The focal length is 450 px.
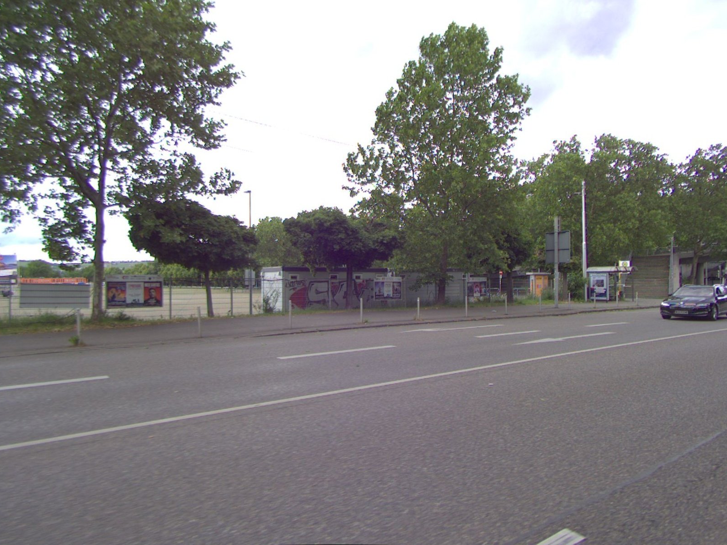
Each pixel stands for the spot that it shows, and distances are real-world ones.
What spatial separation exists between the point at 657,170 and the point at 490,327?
51.0 m

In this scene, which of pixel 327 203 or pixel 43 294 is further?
pixel 327 203

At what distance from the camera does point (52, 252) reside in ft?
47.6

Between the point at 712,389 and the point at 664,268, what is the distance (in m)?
53.4

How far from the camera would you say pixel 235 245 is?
17250 mm

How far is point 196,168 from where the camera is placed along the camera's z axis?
14.8m

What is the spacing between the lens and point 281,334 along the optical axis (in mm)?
12468

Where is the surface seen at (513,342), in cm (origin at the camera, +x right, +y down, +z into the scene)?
(336, 152, 1027)

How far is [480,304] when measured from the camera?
24.9 meters

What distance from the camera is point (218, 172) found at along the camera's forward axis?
16.0 metres

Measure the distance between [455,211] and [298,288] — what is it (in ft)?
29.0

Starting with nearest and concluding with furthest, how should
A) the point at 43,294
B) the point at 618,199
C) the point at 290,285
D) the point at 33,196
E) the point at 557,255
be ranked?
the point at 43,294
the point at 33,196
the point at 290,285
the point at 557,255
the point at 618,199

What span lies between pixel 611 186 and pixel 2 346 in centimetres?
5525

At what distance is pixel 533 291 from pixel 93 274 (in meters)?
33.6

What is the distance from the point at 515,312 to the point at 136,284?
16.4m

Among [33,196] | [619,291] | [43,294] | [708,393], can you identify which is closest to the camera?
[708,393]

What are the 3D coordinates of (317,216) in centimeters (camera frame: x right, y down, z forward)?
(-191, -221, 1847)

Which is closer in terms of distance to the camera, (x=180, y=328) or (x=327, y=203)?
(x=180, y=328)

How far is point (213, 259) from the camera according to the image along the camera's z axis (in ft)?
56.4

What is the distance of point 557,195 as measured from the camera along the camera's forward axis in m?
48.5

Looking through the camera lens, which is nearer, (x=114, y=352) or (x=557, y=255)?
(x=114, y=352)

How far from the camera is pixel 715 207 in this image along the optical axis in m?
57.0

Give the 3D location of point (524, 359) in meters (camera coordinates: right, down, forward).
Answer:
(2.86, 1.49, 8.15)
